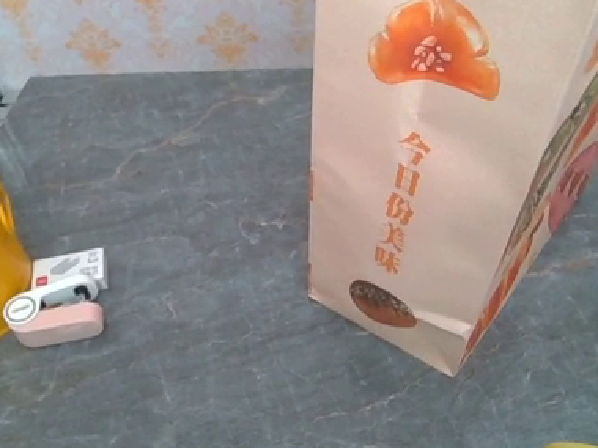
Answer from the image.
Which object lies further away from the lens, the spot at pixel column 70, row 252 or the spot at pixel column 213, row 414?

The spot at pixel column 70, row 252.

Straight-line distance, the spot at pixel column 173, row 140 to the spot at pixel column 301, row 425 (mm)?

~301 millimeters.

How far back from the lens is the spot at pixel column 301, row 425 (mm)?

~376 millimeters.

